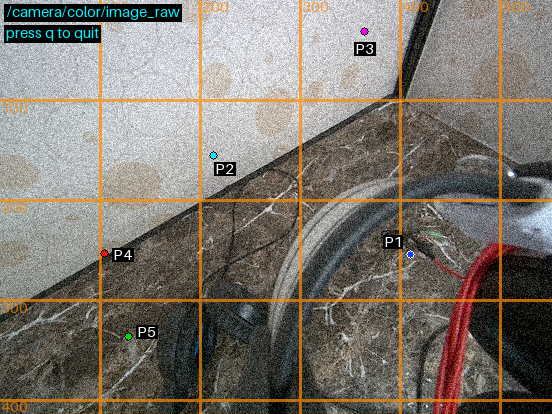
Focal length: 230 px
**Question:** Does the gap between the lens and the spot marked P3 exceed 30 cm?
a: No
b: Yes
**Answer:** b

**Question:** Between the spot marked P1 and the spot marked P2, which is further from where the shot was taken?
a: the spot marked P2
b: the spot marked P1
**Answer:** a

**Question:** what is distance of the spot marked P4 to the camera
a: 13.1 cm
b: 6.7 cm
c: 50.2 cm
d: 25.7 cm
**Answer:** c

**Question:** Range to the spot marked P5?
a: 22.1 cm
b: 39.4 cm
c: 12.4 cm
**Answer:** b

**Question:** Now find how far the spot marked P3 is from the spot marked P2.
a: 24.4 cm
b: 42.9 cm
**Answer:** b

